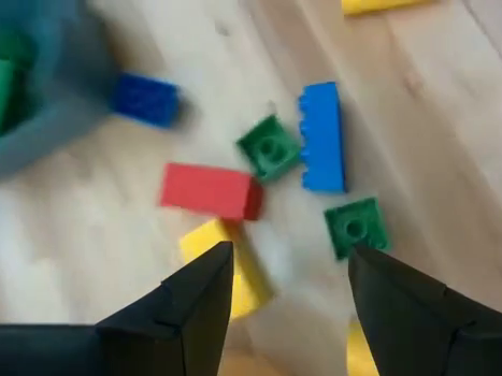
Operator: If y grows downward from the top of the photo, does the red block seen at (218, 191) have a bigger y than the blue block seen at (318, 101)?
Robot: Yes.
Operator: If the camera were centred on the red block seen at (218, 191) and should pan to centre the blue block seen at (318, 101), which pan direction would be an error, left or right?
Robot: Left.
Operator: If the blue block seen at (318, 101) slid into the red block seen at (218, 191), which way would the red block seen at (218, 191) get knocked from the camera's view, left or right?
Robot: Left.
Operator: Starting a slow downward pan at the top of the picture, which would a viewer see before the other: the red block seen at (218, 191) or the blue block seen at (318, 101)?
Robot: The blue block.
